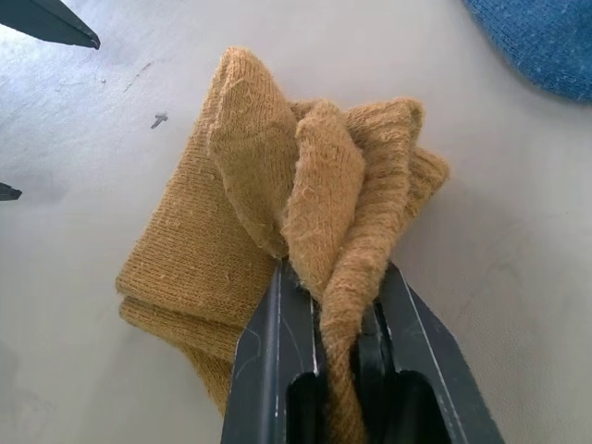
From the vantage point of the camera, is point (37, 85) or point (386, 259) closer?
point (386, 259)

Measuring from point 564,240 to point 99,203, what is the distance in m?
0.157

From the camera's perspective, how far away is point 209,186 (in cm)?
9.9

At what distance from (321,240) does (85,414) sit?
0.098 m

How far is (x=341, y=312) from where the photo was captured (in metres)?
0.062

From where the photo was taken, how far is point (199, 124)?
102 mm

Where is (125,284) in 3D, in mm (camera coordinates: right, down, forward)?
(-44, 16, 95)

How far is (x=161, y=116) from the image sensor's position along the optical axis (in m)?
0.156

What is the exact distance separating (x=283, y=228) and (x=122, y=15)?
0.188m

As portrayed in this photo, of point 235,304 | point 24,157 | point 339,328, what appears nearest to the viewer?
point 339,328

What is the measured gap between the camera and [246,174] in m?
0.087

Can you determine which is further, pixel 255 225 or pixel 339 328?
pixel 255 225

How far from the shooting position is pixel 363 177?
0.083m

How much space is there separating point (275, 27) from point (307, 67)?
0.030m

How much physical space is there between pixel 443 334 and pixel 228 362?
2.05 inches

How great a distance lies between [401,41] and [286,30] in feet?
0.162

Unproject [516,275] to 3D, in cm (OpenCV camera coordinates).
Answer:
(5.7, 1.3, 9.2)

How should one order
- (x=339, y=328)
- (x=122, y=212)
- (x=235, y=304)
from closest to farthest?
(x=339, y=328) → (x=235, y=304) → (x=122, y=212)

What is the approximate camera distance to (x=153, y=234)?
3.92 inches

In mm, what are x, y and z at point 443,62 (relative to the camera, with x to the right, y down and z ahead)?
(52, -55, 125)

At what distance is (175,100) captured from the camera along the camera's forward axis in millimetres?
158

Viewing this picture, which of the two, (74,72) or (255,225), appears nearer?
(255,225)

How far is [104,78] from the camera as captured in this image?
0.179 m
